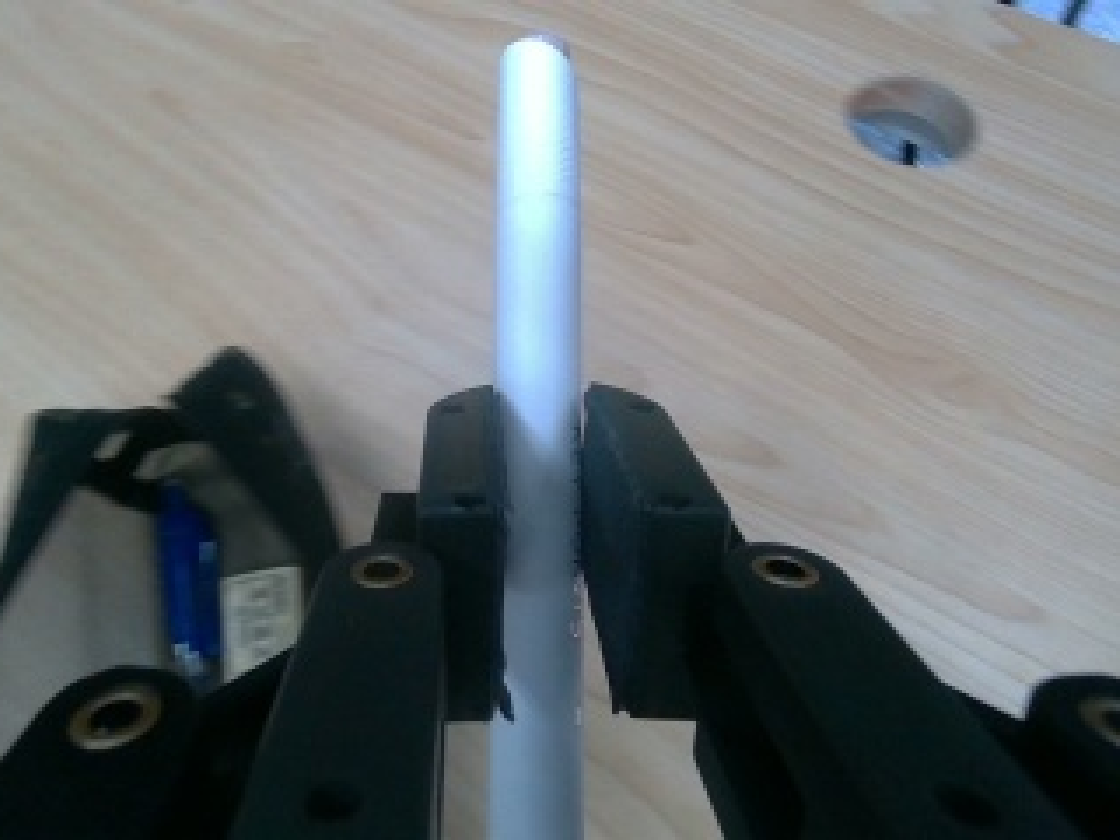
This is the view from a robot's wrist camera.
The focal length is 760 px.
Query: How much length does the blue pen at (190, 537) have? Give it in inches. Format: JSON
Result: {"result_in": 2.3}
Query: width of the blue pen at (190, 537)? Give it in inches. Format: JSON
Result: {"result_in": 0.7}
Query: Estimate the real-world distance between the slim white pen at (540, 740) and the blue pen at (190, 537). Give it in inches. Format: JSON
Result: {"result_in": 7.2}
